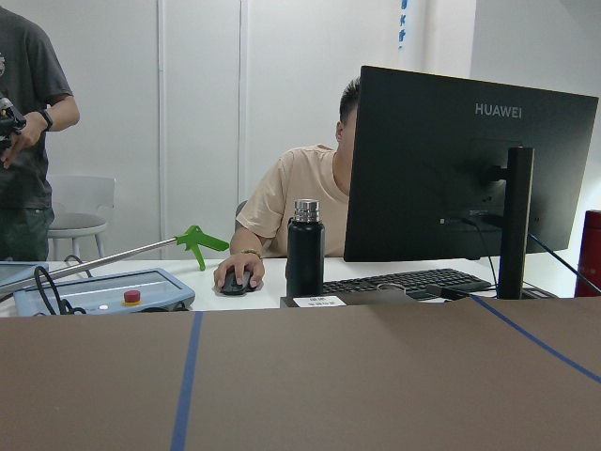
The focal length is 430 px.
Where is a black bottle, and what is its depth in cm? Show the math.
Location: (305, 227)
Opposite edges: (287, 247), (323, 248)
Size in the image = sqrt((323 - 287)^2 + (248 - 247)^2) = 36 px
Physical size: about 6.5 cm
Depth = focal length * physical size / size in the image = 430 * 6.5 / 36 = 77.6 cm
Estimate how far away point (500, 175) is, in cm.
78.7
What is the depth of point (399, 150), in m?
0.716
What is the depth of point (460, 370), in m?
0.439
